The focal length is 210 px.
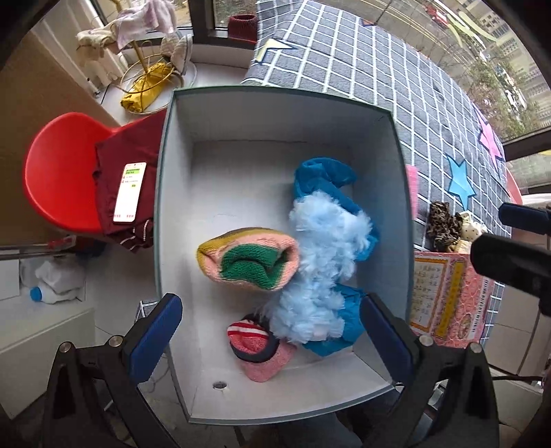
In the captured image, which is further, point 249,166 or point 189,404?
point 249,166

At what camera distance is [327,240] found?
16.2 cm

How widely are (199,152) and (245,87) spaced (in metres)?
0.107

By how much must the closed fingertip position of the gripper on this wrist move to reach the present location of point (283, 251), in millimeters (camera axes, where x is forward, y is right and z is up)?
(32, 10, 22)

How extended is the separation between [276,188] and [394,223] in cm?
13.1

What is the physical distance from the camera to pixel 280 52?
9.55 inches

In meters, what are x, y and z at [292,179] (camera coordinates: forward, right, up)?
(0.238, 0.026, 0.063)

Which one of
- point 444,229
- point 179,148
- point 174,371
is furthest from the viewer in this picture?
point 444,229

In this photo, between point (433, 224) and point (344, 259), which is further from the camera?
point (433, 224)

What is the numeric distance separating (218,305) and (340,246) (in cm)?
14.3

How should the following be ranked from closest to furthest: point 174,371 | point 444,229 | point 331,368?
1. point 174,371
2. point 331,368
3. point 444,229

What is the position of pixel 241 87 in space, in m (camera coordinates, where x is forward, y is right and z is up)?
(0.138, -0.023, 0.118)

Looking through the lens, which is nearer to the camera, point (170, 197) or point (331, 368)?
point (170, 197)

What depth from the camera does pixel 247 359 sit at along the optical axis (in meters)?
0.181

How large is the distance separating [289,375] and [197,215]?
0.210 metres

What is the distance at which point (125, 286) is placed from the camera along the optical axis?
69.6 centimetres

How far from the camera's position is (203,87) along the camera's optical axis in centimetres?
13.3

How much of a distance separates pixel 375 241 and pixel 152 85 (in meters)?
1.030

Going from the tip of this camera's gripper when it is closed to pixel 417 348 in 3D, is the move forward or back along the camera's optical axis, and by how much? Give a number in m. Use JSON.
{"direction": "back", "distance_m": 0.073}

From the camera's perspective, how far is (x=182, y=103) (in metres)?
0.143

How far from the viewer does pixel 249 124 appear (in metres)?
0.197

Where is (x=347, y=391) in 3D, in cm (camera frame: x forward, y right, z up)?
(15.9, 7.8, -15.8)

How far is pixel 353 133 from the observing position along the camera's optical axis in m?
0.210

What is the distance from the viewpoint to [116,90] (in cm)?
70.1

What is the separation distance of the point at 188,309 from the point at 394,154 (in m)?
0.251

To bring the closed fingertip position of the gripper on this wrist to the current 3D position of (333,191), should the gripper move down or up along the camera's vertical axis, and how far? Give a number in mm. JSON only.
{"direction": "up", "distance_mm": 75}

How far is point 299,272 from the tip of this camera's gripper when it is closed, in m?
0.041
